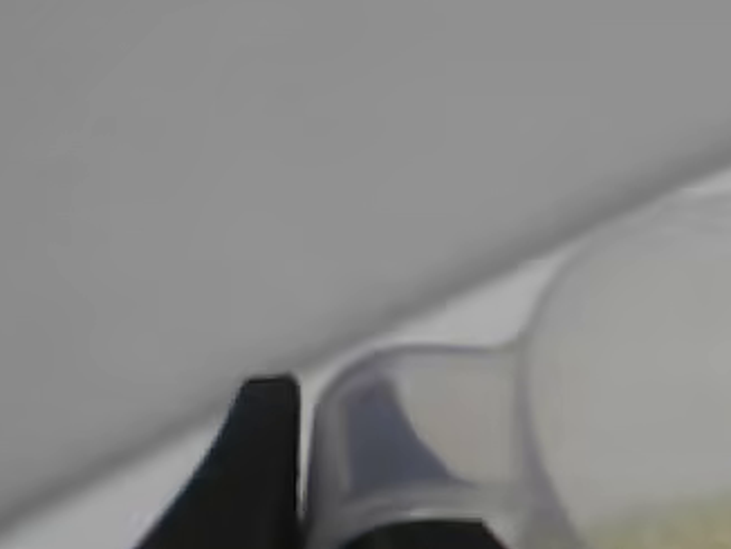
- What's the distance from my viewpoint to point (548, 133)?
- Roughly 0.37 metres.
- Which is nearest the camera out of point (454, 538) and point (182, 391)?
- Point (454, 538).
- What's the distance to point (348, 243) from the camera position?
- Roughly 0.37 metres.
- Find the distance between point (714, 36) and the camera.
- Roughly 0.38 metres.
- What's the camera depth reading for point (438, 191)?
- Roughly 0.37 metres.
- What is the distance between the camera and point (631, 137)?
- Roughly 0.38 metres.
